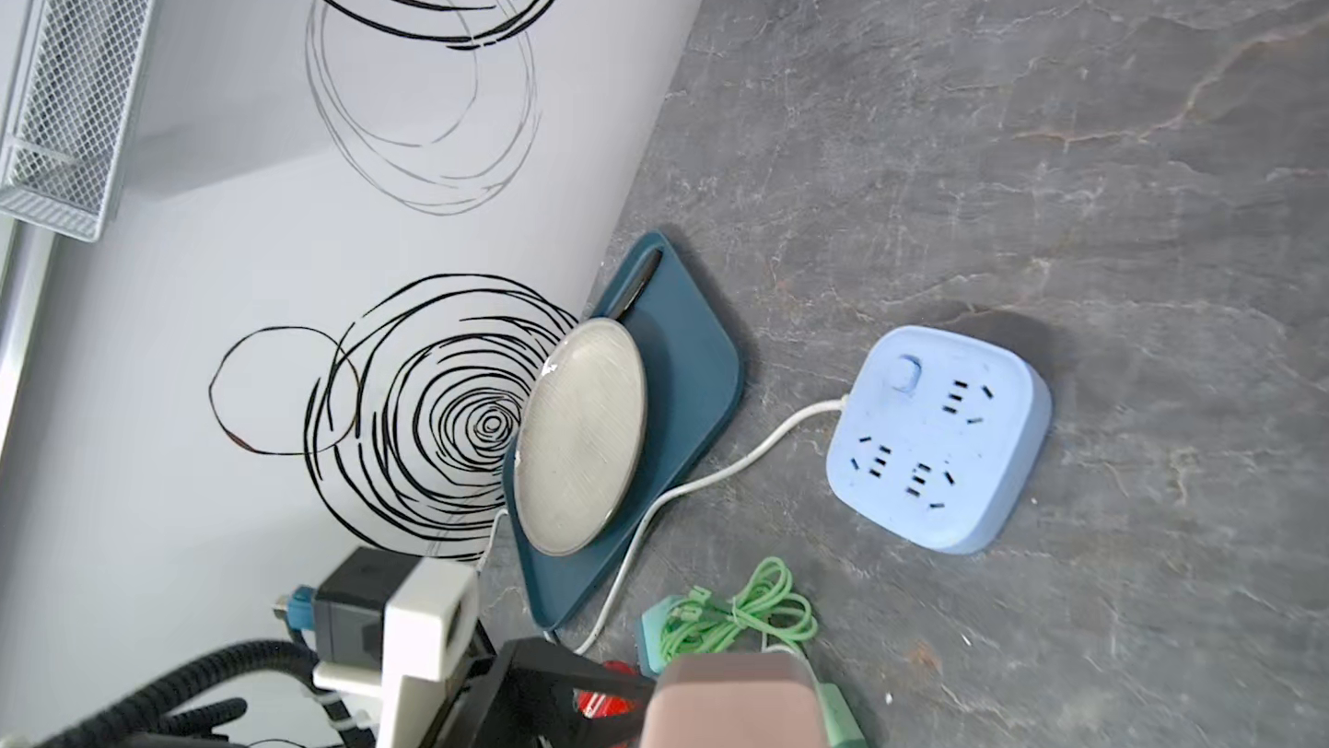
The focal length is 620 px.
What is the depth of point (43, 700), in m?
0.560
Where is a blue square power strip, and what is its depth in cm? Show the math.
Location: (947, 416)
Endpoints: (848, 395), (1027, 476)
Size in pixels = sqrt((1027 - 848)^2 + (476 - 395)^2) = 196 px
Actual size: about 10.0 cm
Depth = focal length * actual size / size in pixels = 620 * 10.0 / 196 = 31.6 cm
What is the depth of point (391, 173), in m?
0.565
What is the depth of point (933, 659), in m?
0.318
